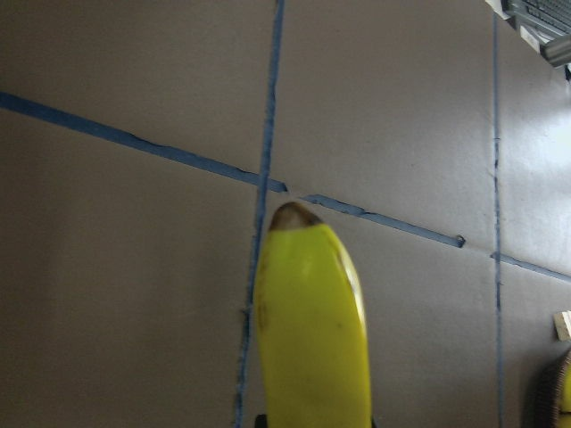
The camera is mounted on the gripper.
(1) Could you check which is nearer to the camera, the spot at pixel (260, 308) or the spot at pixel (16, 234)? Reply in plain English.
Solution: It's the spot at pixel (260, 308).
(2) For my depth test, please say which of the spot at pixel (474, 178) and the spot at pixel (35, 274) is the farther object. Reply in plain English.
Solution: The spot at pixel (474, 178) sits farther back.
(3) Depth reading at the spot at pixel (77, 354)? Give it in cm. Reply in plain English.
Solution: 25.8 cm or so.
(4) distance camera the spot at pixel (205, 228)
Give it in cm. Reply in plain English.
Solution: It's roughly 31.8 cm from the lens.
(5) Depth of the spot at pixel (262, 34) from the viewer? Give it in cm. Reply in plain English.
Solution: Maybe 37.2 cm.
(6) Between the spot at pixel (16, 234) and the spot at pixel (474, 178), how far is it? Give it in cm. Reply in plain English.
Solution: It's about 52.4 cm.
